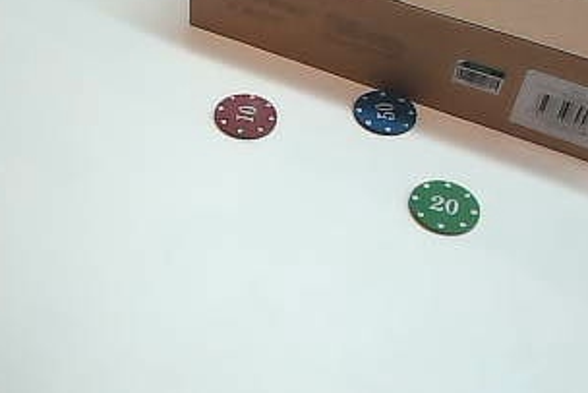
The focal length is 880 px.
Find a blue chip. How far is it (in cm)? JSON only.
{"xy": [382, 113], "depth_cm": 54.3}
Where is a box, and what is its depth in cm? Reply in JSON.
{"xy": [567, 70], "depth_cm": 49.1}
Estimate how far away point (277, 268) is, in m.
0.46
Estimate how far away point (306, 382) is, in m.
0.41
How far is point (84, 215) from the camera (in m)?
0.48
